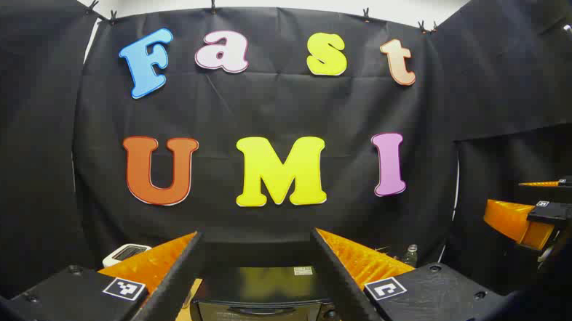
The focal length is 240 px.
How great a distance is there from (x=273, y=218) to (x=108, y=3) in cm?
158.5

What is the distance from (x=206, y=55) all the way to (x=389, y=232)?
117.8cm

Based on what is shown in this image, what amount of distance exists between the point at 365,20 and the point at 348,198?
986 millimetres

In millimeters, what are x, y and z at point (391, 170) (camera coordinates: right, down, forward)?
(436, 56, 888)

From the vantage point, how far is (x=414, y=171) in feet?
3.010

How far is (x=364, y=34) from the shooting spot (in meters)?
0.940

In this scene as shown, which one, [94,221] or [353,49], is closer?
[94,221]

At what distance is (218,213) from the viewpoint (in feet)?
2.615

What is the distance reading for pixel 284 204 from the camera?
833mm

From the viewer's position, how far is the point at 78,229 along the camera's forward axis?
0.627 meters

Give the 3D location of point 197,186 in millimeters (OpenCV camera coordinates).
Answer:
(-315, 112, 790)

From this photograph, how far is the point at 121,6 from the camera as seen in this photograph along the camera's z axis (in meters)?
0.850

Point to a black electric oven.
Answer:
(260, 306)

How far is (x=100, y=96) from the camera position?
709 millimetres

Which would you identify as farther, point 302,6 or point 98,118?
point 302,6

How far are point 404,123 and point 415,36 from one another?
57.3 cm

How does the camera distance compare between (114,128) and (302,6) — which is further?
(302,6)

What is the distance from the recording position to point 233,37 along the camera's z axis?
0.868 m
